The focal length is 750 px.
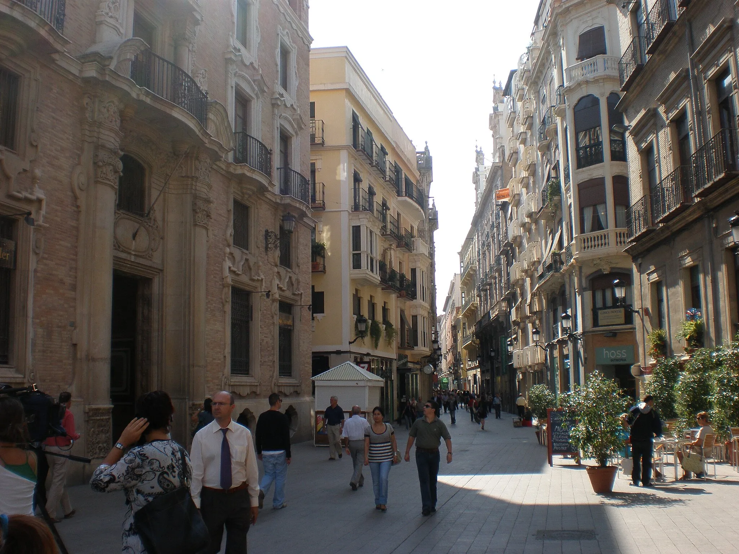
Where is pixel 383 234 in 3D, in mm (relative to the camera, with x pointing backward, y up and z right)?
(-39750, 2241, 760)

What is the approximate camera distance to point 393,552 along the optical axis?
7934mm

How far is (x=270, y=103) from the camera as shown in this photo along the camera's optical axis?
2431cm

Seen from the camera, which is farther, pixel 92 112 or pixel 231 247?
pixel 231 247

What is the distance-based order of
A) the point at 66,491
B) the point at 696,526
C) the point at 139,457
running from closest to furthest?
the point at 139,457 → the point at 696,526 → the point at 66,491

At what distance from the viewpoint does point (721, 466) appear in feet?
49.2

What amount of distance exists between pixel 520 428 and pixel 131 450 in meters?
31.5

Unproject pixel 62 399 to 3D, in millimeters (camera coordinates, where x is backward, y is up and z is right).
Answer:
(-10461, -1719, -4306)

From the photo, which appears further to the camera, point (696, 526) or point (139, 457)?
point (696, 526)

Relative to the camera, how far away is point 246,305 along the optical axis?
22266 mm

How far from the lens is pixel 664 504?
10.5 metres

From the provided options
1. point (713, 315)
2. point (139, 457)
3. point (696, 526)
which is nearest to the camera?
point (139, 457)

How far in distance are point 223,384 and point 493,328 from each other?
47.8 metres

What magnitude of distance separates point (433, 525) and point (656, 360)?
12.8 meters

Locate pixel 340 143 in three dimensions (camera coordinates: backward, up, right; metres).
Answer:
(-34.38, 6.16, -1.36)

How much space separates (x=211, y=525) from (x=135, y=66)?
1263 centimetres

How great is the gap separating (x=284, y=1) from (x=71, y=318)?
15807 mm

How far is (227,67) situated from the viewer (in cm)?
2136

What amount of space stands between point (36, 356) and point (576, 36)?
26.9m

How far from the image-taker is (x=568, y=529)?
29.6ft

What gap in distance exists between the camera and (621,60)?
23.5 meters

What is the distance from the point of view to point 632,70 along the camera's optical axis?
22.2 meters

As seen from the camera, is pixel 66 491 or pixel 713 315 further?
pixel 713 315
